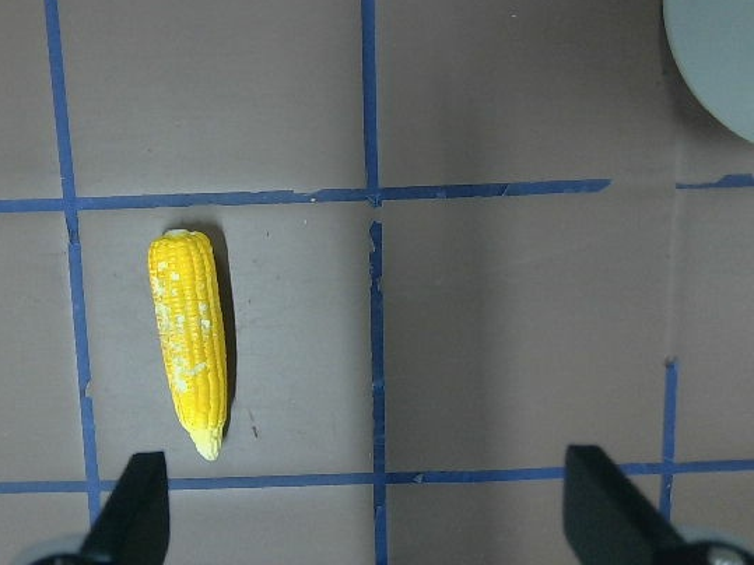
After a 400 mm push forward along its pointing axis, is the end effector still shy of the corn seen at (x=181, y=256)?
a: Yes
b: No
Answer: b: No
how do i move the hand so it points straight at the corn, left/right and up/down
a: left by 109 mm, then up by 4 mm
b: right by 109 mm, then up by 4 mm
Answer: a: left by 109 mm, then up by 4 mm
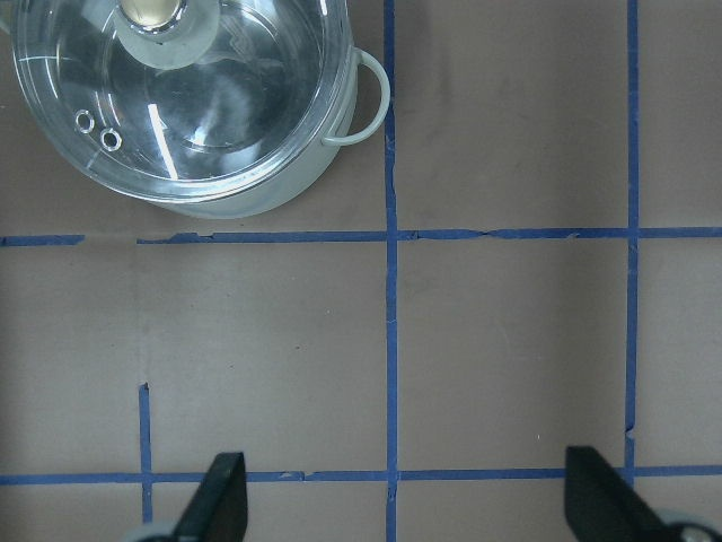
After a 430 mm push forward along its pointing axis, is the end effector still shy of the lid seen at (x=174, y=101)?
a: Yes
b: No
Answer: b: No
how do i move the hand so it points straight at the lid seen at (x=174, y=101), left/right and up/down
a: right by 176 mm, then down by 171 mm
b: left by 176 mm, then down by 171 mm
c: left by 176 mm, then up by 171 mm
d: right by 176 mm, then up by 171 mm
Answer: c: left by 176 mm, then up by 171 mm
